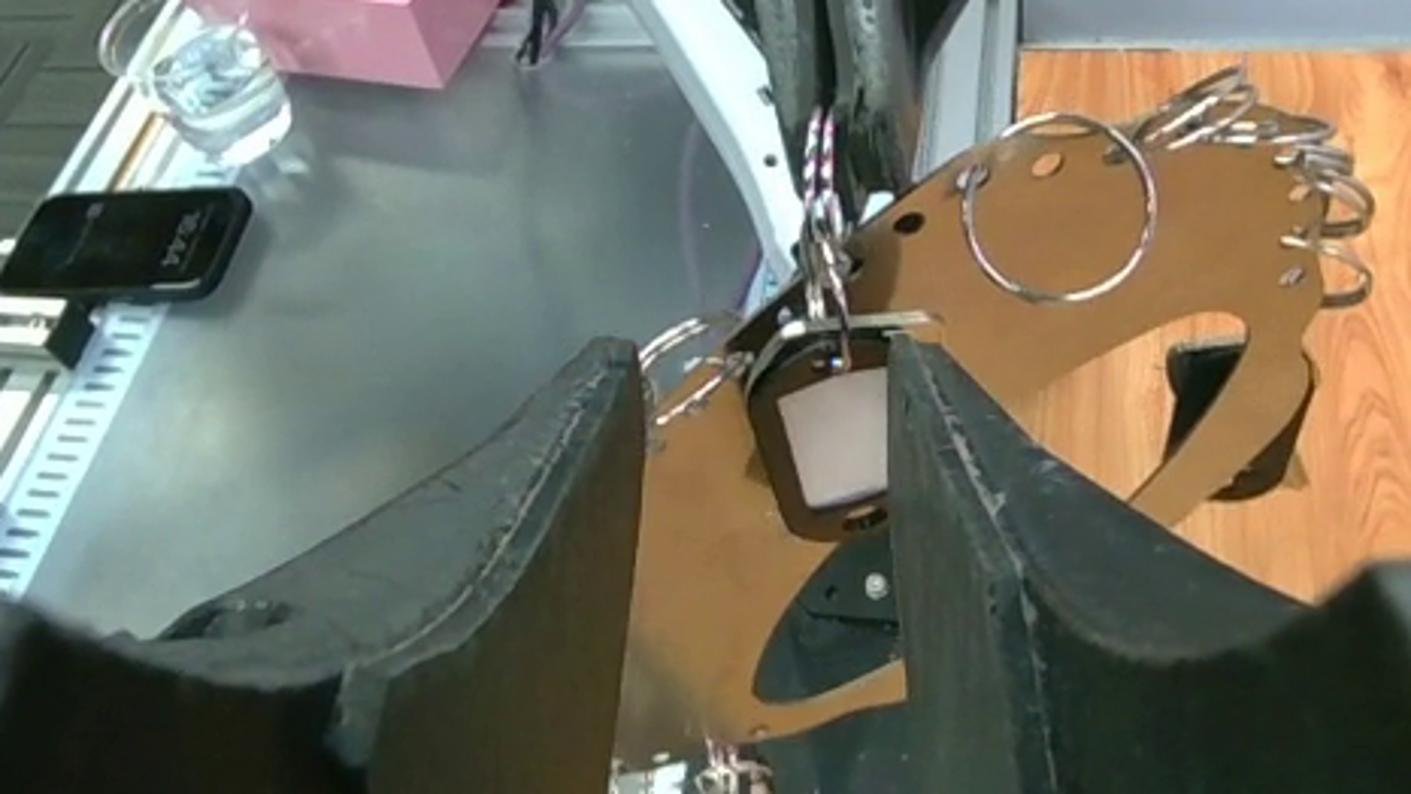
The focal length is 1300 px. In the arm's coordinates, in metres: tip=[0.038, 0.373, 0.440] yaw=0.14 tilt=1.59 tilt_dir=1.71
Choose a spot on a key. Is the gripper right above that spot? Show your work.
Key: at (822, 428)
Spot straight below the gripper: (742, 459)
Offset right in the image ≈ 0.010 m
Offset up in the image ≈ 0.002 m
Image right, in the arm's axes = (cos(yaw), sin(yaw)) = (cos(0.14), sin(0.14)) = (0.990, 0.140)
Image up, in the arm's axes = (-sin(yaw), cos(yaw)) = (-0.140, 0.990)
Move = offset right × image right + offset up × image up = 0.010 × (0.990, 0.140) + 0.002 × (-0.140, 0.990) = (0.010, 0.003) m
New position = tip + move = (0.038, 0.373) + (0.010, 0.003) = (0.048, 0.376) m
Distance to move = √(0.010² + 0.003²) = 0.010 m
Lined up (within 0.02 m)? 0.010 < 0.02, so yes
